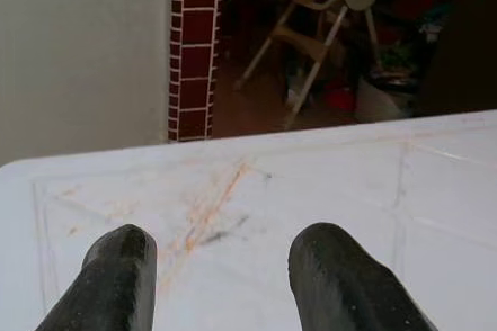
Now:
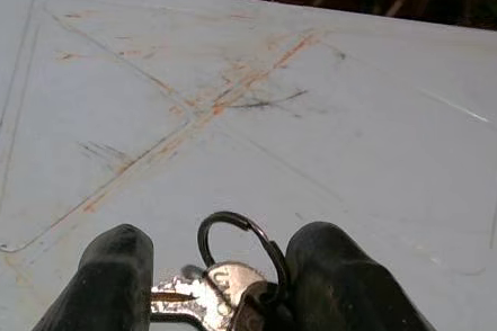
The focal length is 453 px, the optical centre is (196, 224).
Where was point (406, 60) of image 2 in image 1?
[316, 167]
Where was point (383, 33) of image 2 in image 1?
[296, 146]
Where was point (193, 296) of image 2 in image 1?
out of view
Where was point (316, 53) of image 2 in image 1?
[249, 179]
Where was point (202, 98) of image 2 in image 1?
[176, 240]
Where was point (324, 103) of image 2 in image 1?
[262, 222]
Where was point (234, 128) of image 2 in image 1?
[204, 261]
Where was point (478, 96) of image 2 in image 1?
[373, 185]
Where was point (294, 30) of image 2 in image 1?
[230, 162]
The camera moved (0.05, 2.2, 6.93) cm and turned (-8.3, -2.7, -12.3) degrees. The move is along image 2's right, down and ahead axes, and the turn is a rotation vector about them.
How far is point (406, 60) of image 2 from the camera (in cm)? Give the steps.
Match in image 1: (316, 167)
Lens distortion: small
Corrected for the turn = (316, 167) rotated by (8.3, 2.7, 12.3) degrees = (359, 129)
Shift in y = 129 - 60 = 69 px
Pixels from centre = 129 - 224 = -95 px
Depth = (focal length × move down - pixels from centre × move ahead) / shift = (453 × 2.2 - (-95) × 6.93) / 69 = (996.6 - (-658.35)) / 69 = 1654.95 / 69 = 24.0 cm
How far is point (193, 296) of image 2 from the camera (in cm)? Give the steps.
Match in image 1: out of view, so can't triangulate
Estimated depth ≈ 10.7 cm
